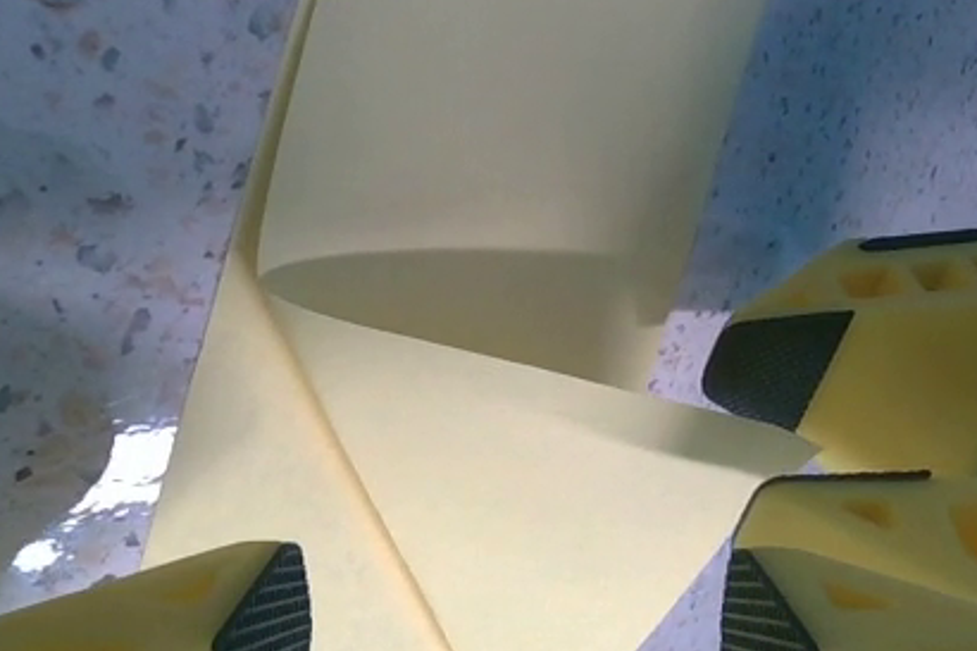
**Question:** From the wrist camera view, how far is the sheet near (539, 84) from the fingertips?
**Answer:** 6.8 cm

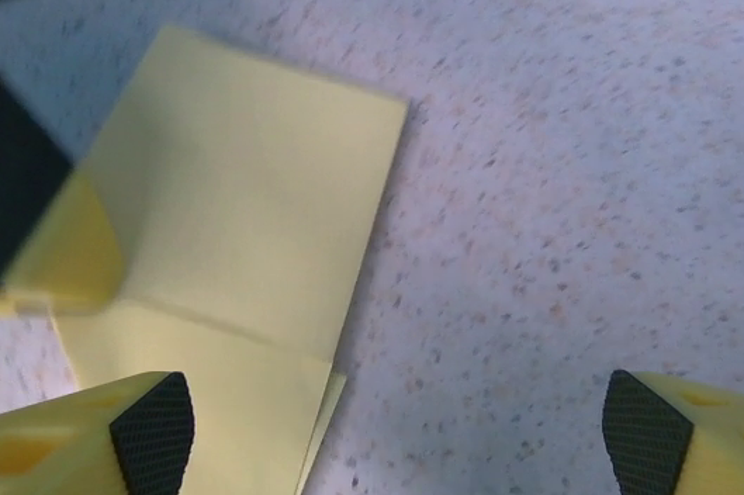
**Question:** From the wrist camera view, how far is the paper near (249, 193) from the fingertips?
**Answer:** 13.0 cm

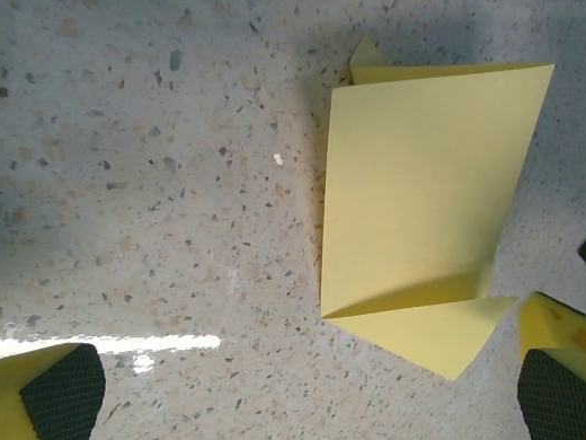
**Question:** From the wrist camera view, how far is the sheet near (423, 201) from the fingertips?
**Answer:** 10.2 cm

